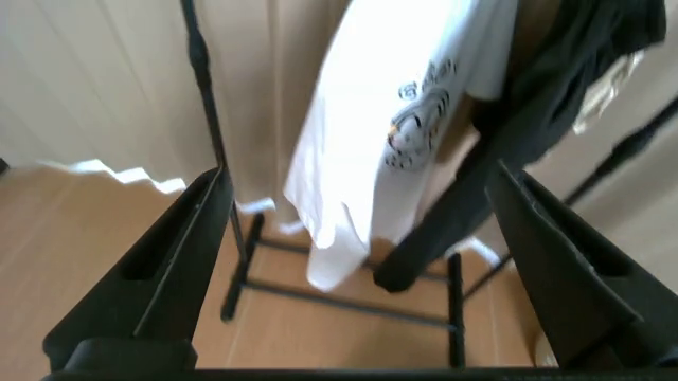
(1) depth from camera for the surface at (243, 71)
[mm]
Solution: About 859 mm
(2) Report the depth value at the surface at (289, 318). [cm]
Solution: About 120.2 cm
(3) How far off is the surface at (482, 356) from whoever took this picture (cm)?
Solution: About 117.9 cm
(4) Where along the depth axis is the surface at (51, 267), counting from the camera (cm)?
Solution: About 122.2 cm
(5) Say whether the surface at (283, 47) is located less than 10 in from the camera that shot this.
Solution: No
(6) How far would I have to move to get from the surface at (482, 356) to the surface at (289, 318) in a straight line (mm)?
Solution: About 678 mm
